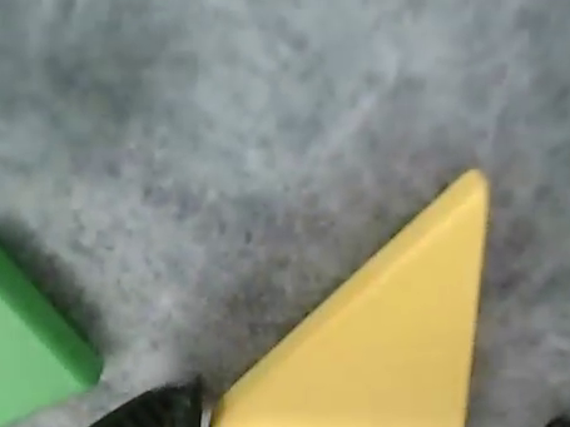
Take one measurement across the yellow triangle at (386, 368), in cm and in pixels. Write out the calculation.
Real size ≈ 3.8 cm
Opposite edges: (264, 355), (470, 377)
Size in pixels = √((470 − 264)² + (377 − 355)²) = 207 px
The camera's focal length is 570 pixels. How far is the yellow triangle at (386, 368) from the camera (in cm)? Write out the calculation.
Depth = focal length × real size / size in pixels = 570 × 3.8 / 207 = 10.5 cm
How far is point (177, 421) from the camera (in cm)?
10.9
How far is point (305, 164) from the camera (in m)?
0.090
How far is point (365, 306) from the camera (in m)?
0.100
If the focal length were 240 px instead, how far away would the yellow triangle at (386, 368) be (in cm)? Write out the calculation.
Depth = focal length × real size / size in pixels = 240 × 3.8 / 207 = 4.4 cm
